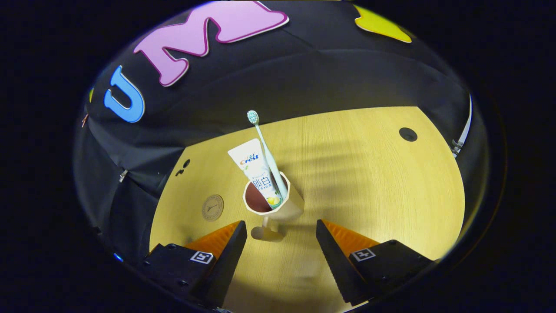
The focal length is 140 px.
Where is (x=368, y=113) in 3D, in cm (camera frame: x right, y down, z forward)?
(28.1, -16.6, 34.7)

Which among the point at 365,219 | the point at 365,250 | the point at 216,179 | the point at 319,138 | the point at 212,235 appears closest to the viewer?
the point at 365,250

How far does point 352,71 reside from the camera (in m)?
0.238

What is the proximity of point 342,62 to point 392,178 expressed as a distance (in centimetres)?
30.7

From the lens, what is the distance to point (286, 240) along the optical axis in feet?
0.734

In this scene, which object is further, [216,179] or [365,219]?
[216,179]

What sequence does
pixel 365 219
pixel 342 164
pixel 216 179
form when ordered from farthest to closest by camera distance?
pixel 216 179 > pixel 342 164 > pixel 365 219

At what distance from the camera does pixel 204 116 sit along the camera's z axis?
419 millimetres

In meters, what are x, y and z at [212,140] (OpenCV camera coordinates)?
(-0.321, -0.108, 0.621)

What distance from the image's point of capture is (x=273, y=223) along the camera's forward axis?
0.844 feet

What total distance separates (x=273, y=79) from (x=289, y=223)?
0.367m

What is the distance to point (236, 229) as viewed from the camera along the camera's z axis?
0.118 metres

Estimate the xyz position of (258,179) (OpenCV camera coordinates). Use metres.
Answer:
(-0.028, 0.030, 0.192)

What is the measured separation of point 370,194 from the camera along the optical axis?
0.706ft

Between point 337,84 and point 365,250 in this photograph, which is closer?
point 365,250

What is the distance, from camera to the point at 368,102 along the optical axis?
322 millimetres

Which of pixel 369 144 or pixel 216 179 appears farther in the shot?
pixel 216 179

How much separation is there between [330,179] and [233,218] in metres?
0.245

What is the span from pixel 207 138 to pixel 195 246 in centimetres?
61.9

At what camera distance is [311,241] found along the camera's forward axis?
0.672 feet

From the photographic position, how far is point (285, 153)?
37.6 centimetres

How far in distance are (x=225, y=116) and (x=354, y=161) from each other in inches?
16.32

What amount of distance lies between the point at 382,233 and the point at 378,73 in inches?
15.92
